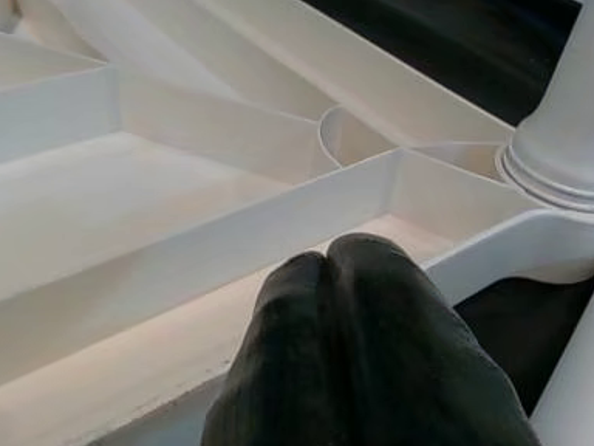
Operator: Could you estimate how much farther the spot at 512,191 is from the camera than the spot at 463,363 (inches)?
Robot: 5 inches.
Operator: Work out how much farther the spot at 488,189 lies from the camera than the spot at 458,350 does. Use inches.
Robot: 5 inches.
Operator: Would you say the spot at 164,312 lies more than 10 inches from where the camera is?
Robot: Nope.
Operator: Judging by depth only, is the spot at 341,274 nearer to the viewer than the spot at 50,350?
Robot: Yep.
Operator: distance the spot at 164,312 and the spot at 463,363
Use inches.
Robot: 4 inches.
